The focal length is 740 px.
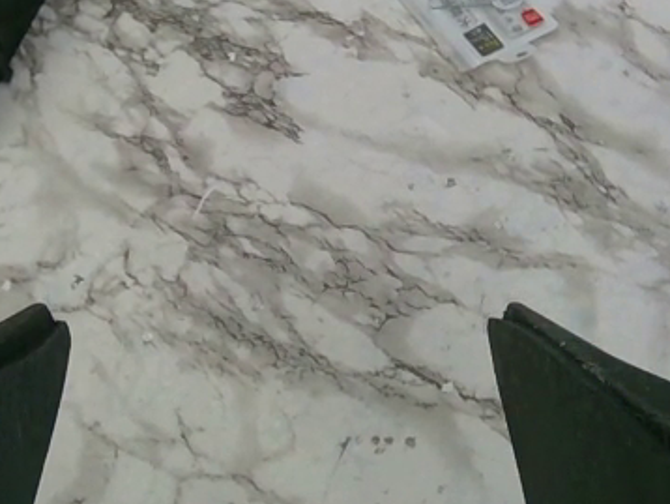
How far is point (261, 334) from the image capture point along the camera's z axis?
436 millimetres

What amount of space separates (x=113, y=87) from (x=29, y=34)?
9.1 centimetres

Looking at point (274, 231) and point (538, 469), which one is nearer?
point (538, 469)

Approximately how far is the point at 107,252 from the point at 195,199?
0.07m

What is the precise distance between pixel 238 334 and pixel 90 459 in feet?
0.35

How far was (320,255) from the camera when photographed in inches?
18.00

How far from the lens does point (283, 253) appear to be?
45.9 centimetres

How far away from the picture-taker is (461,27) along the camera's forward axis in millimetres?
528

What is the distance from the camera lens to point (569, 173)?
476 millimetres

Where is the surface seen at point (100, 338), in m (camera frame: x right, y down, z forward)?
(-0.142, 0.052, 0.438)

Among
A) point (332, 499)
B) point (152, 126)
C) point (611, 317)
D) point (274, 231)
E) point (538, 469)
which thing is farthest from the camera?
point (152, 126)

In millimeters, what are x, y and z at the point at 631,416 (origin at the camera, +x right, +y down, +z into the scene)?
(35, 19, 88)

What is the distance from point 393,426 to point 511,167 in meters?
0.18

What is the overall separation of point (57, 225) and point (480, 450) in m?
0.30

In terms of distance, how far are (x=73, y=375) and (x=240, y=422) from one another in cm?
10.4

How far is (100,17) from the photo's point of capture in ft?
1.80

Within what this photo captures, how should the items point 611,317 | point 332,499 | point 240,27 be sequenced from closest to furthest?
point 332,499, point 611,317, point 240,27

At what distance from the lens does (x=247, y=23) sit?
54.1 centimetres

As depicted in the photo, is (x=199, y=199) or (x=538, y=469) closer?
(x=538, y=469)

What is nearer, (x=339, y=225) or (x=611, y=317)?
(x=611, y=317)

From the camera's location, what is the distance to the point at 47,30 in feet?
1.79

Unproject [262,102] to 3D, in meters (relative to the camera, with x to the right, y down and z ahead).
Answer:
(-0.051, -0.105, 0.509)

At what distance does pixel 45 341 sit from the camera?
0.447 ft
